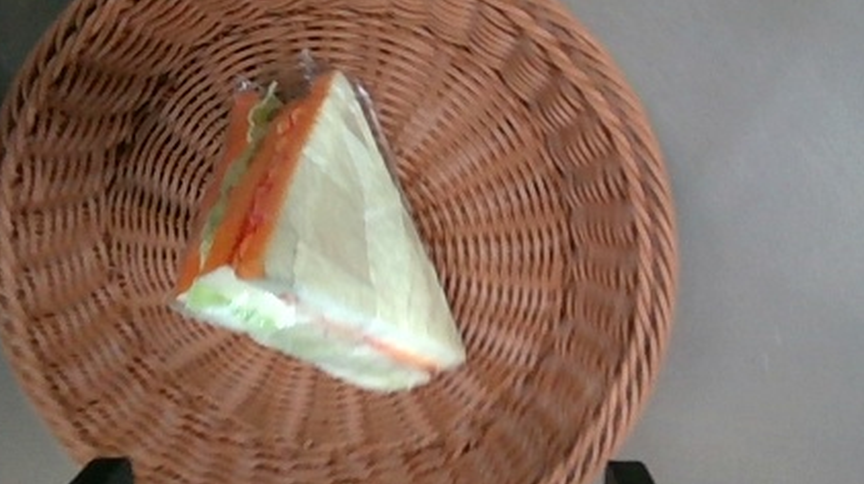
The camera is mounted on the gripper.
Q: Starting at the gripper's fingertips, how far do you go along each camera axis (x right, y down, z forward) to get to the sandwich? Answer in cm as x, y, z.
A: (-2.9, -3.9, 10.0)
